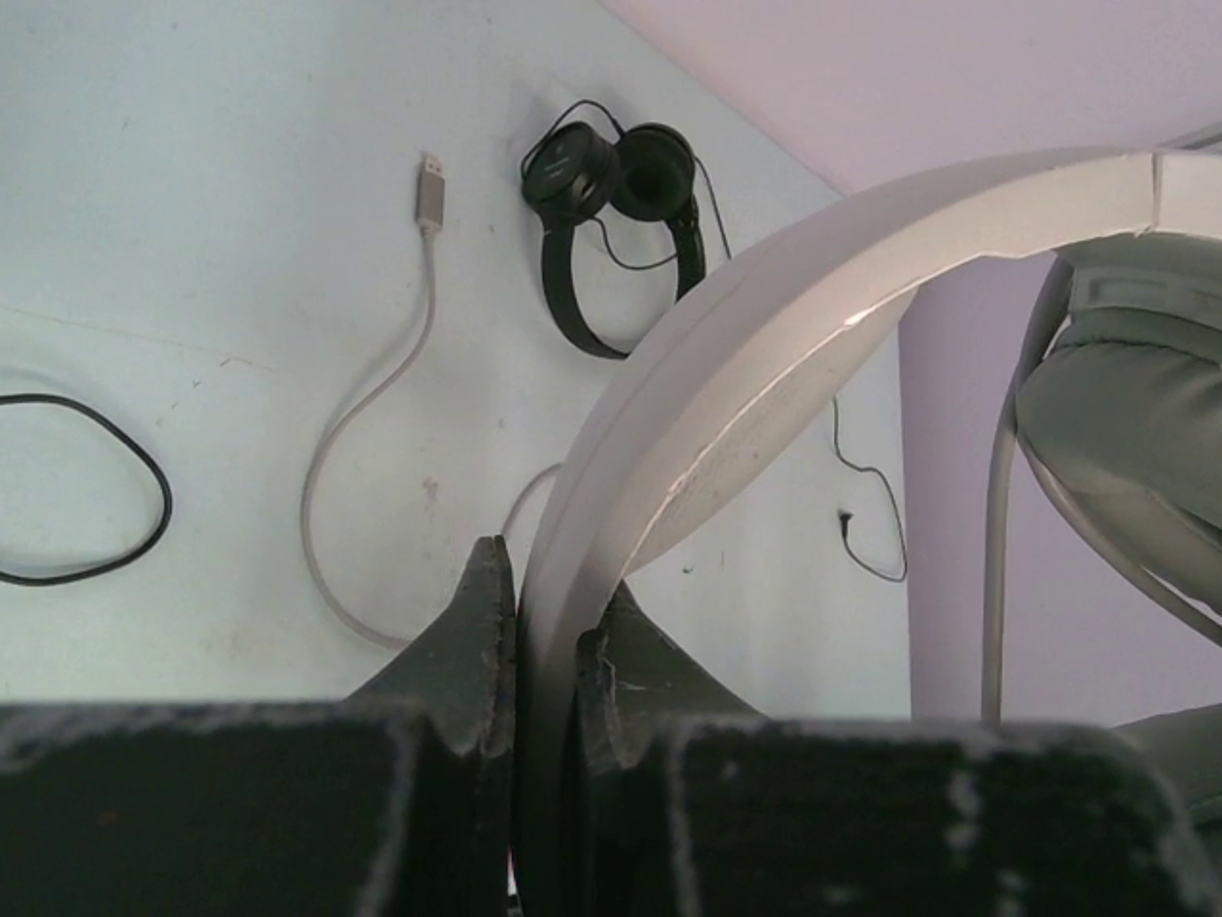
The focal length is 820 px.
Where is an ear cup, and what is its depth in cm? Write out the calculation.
Location: (652, 195)
Opposite edges: (650, 221), (657, 124)
Size in the image = sqrt((657 - 650)^2 + (221 - 124)^2) = 97 px
Real size: about 7.0 cm
Depth = focal length * real size / size in the image = 820 * 7.0 / 97 = 59.2 cm
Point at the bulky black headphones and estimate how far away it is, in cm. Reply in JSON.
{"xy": [585, 172], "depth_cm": 54.3}
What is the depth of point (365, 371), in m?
0.48
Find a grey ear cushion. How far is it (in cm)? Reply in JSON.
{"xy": [1215, 476], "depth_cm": 12.3}
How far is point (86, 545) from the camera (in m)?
0.37
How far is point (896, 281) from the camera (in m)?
0.10
